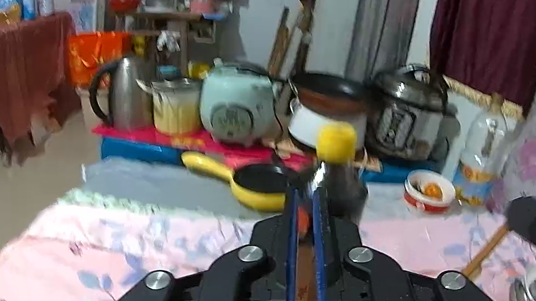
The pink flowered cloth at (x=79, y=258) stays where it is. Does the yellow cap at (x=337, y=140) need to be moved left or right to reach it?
left

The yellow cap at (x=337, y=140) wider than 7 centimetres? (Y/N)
N

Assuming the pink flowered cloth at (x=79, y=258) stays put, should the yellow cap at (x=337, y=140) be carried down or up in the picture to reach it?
down

